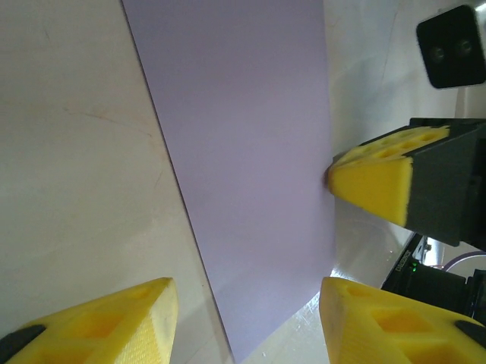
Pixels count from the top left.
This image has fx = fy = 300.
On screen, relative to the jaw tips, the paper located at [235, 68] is higher.
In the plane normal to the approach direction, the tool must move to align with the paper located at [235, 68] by 0.5 centimetres left and 6.1 centimetres up.
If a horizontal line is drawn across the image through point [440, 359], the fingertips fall above it.
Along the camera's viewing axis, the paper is 12.0 centimetres out.
